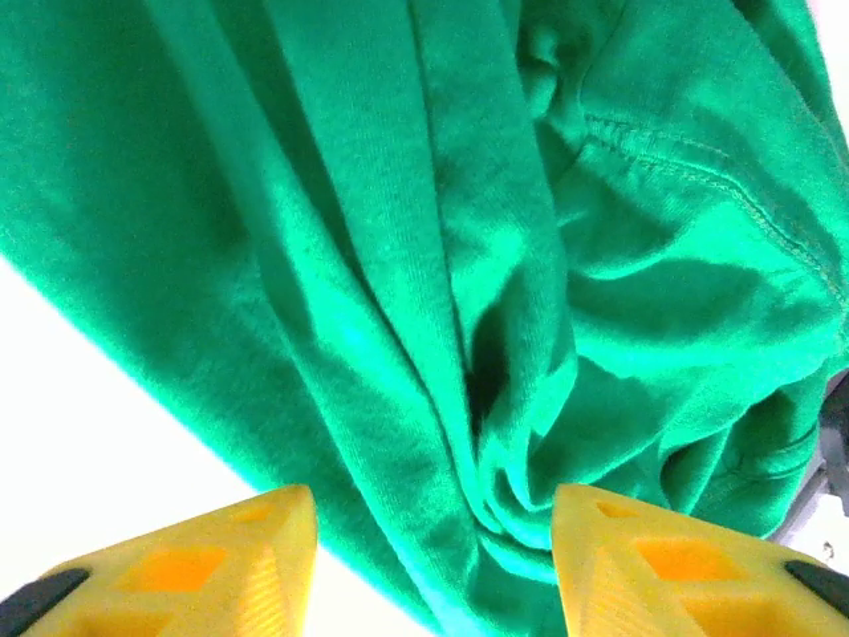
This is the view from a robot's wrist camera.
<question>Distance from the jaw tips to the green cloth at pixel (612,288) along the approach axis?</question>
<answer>5.6 cm</answer>
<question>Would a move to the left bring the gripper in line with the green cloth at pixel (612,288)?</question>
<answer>no</answer>
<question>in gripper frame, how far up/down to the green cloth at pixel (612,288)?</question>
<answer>2.0 cm up</answer>
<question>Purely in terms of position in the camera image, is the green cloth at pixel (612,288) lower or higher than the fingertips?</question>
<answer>higher</answer>
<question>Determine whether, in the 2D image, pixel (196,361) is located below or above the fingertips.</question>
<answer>above</answer>
